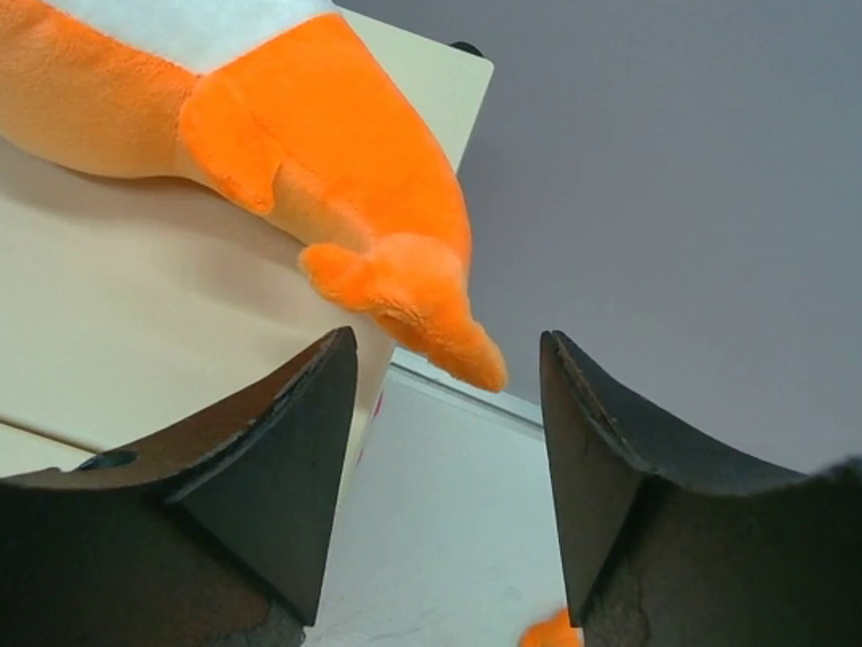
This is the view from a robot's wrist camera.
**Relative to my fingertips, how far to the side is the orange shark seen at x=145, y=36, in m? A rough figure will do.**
left 0.09 m

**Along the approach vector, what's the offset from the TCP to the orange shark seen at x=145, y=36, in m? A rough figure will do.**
0.07 m

